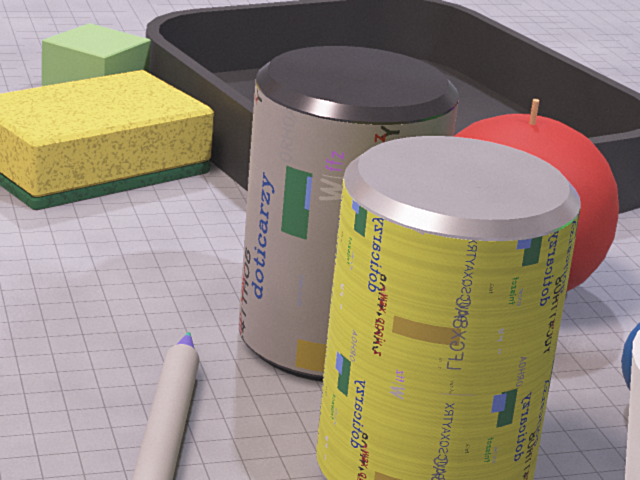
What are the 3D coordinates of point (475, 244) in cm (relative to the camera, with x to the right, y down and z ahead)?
(4.5, 0.1, 44.0)

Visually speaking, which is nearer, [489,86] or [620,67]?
[489,86]

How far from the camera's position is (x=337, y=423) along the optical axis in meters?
0.488

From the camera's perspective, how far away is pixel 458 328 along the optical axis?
17.79 inches

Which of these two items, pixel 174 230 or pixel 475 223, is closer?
pixel 475 223

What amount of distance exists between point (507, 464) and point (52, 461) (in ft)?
0.493

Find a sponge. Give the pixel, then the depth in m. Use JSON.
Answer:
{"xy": [100, 138], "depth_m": 0.688}

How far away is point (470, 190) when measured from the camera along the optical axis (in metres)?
0.460

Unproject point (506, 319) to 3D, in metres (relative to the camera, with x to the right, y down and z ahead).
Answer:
(0.056, 0.024, 0.454)

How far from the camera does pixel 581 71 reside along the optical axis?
0.807m

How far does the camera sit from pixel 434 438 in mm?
469

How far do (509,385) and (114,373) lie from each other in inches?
6.43

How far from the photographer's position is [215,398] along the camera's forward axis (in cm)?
54.9

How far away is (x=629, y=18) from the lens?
41.35 inches

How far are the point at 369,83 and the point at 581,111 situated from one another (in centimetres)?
29.6

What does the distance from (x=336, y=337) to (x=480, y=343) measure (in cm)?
5.0

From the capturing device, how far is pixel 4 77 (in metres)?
0.835

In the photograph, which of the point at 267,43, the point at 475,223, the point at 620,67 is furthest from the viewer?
the point at 620,67
